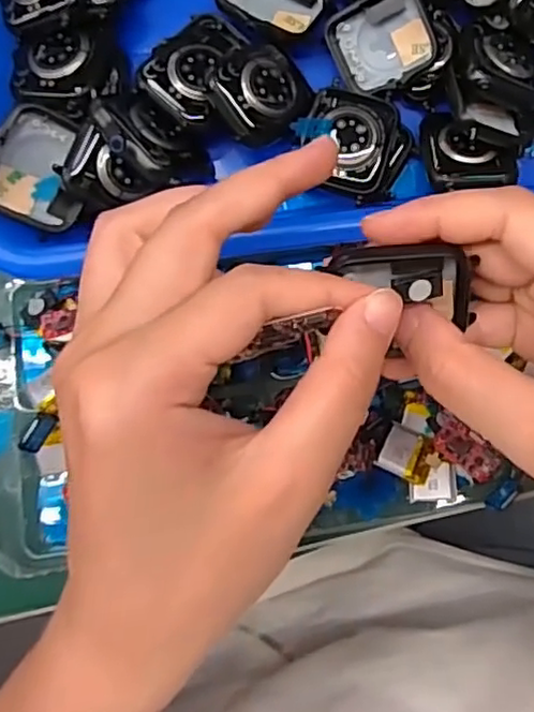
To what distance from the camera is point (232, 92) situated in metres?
0.24

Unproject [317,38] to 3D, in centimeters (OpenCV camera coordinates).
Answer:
(2.2, -13.2, 26.0)

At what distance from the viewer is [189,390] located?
16.5 cm

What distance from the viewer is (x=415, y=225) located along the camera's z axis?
182 mm

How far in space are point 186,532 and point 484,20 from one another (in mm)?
230

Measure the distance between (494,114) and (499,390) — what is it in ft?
0.44

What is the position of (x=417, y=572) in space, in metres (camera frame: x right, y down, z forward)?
(0.091, 0.120, 0.403)

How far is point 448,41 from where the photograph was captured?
257 millimetres

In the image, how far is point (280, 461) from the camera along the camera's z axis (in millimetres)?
172

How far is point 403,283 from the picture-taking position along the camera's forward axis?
7.20 inches

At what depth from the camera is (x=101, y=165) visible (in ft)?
0.83

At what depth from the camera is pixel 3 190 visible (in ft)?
0.85

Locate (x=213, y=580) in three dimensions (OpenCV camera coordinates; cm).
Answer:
(-1.0, 5.2, 17.7)

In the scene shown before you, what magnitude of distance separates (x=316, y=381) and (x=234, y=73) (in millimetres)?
135

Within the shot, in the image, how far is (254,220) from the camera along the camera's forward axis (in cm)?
18.8

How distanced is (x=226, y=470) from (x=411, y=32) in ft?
0.62
